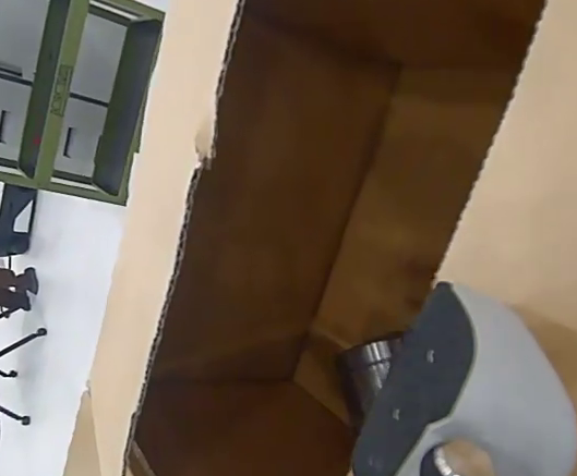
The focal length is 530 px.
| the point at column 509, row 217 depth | 4.5 inches |
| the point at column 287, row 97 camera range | 12.0 inches |
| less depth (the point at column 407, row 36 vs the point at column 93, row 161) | The point at column 407, row 36 |
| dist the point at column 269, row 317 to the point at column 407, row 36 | 7.1 inches |
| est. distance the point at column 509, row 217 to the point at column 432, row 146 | 8.5 inches |
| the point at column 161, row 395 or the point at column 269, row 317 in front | The point at column 161, row 395 |
